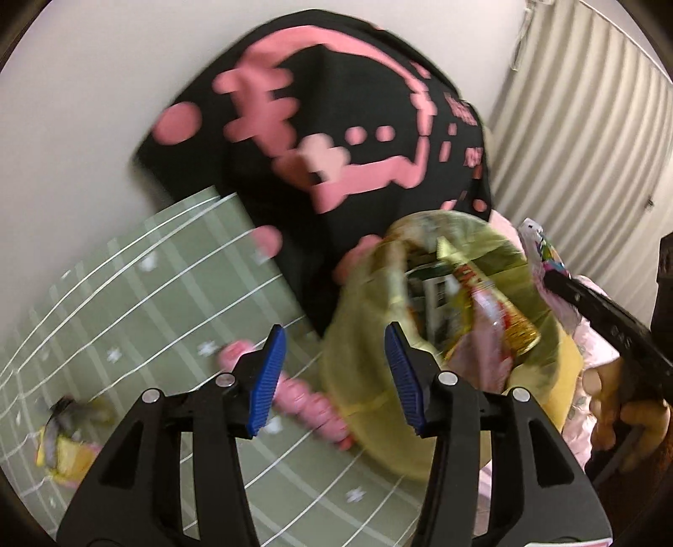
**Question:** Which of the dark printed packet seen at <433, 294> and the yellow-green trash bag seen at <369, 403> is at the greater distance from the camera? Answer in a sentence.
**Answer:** Between the dark printed packet seen at <433, 294> and the yellow-green trash bag seen at <369, 403>, the one lying at greater depth is the dark printed packet.

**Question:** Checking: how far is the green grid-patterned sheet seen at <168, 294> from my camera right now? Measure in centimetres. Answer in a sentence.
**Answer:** The green grid-patterned sheet seen at <168, 294> lies at roughly 19.9 cm from the camera.

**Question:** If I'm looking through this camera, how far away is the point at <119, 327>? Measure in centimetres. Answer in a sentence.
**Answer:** From where the picture was taken, the point at <119, 327> is about 18.1 cm away.

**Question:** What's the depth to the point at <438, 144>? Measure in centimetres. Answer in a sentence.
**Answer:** From the viewpoint of this photo, the point at <438, 144> is 36.5 cm away.

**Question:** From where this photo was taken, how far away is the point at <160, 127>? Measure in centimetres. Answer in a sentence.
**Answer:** The image puts the point at <160, 127> at a depth of 17.2 cm.

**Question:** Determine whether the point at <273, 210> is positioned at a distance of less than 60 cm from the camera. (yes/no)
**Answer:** yes

